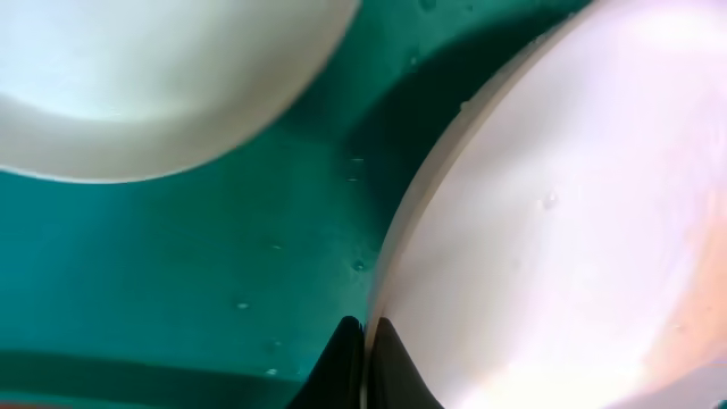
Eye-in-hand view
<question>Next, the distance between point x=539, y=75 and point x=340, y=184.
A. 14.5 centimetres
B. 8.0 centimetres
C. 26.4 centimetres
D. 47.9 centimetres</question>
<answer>B</answer>
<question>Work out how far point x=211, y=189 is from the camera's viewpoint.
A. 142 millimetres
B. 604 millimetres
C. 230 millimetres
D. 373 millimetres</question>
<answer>A</answer>
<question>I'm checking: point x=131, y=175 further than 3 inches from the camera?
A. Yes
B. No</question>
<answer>A</answer>
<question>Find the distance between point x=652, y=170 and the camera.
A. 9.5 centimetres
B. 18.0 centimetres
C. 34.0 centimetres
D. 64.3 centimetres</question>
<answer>A</answer>
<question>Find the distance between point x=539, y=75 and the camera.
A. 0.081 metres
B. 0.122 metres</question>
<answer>A</answer>
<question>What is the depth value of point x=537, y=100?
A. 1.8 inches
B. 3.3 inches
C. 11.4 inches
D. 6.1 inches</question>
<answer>B</answer>
